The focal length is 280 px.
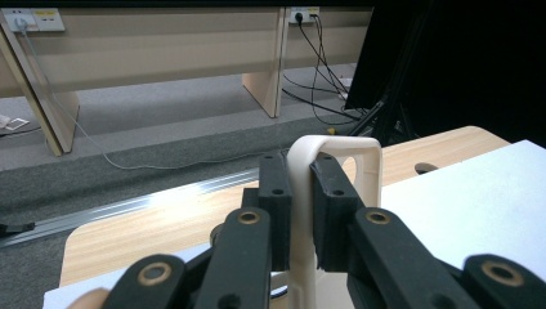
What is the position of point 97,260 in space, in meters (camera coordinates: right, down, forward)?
(-0.202, 0.122, 0.319)

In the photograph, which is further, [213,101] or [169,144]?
[213,101]

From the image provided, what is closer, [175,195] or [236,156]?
[175,195]

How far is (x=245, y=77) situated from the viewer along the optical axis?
2.175m

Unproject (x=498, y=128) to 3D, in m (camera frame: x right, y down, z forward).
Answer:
(0.874, -0.104, 1.071)

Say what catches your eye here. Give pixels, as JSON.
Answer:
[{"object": "phone", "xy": [335, 151]}]

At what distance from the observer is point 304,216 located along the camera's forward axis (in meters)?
0.096

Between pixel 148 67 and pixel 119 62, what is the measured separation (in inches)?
5.20

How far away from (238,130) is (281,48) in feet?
1.778

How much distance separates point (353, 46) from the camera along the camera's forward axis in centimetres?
173.7

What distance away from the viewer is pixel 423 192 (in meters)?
0.417

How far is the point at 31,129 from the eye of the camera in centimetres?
160.4

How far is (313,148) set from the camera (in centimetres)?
11.1

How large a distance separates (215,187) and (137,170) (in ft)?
1.378

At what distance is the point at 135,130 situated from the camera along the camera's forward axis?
1.665 m

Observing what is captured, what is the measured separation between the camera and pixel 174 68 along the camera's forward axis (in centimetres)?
145.4

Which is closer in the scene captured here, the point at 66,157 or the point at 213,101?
the point at 66,157

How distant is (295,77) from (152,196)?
158.8cm
